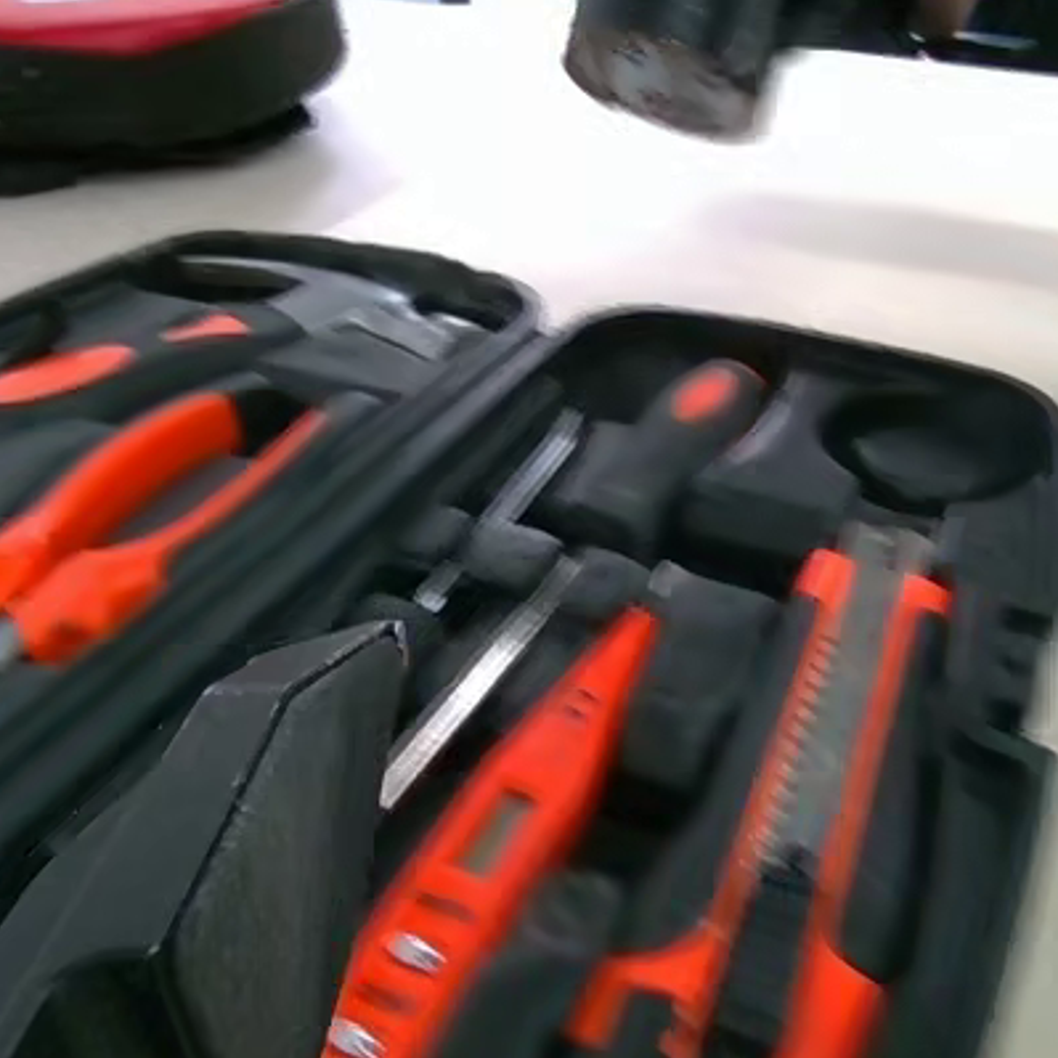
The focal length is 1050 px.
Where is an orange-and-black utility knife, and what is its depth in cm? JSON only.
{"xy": [733, 1006], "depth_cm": 14.2}
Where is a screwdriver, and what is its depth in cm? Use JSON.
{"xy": [521, 812], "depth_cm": 16.5}
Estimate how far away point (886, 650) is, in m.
0.200
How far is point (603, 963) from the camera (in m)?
0.149
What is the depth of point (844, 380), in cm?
28.6
